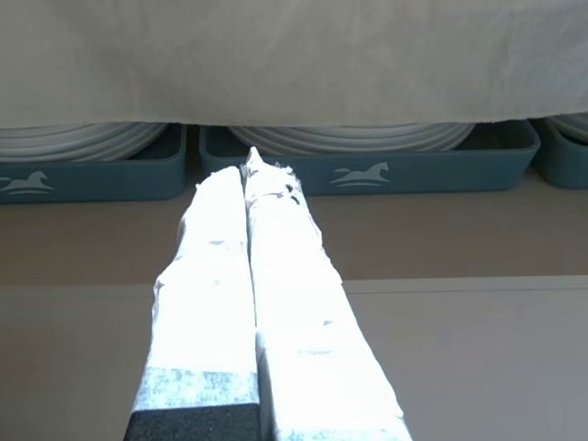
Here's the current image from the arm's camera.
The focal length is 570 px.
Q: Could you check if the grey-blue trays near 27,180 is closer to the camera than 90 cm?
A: Yes.
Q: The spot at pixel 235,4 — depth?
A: 32.6 cm.
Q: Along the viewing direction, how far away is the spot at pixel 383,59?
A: 37.5 cm.
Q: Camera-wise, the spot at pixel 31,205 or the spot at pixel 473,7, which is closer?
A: The spot at pixel 473,7.
